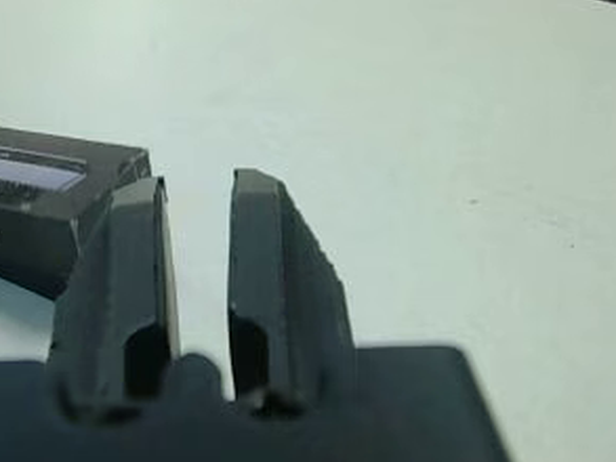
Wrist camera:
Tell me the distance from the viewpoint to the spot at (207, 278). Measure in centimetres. I'd estimate 25.3 cm.
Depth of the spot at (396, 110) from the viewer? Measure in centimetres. 40.4 cm from the camera.
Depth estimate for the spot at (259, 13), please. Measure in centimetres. Depth: 50.4 cm.
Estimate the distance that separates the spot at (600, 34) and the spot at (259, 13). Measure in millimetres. Roughly 314 mm in a straight line.
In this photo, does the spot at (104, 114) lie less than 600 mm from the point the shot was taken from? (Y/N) Y
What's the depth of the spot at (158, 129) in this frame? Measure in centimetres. About 33.5 cm.
